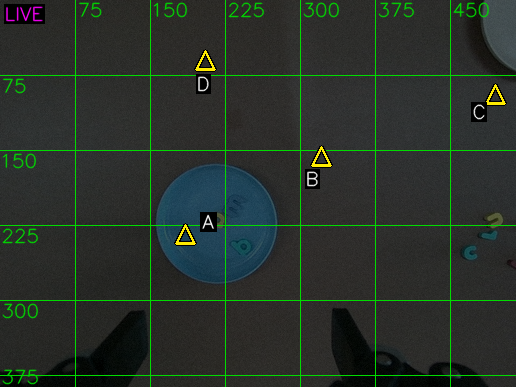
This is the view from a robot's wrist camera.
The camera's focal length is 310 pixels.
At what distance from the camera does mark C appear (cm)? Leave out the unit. 51.1
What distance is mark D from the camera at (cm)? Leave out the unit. 50.6
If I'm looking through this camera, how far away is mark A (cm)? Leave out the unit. 53.1
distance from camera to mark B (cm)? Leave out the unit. 52.2
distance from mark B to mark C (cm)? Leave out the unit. 30.4
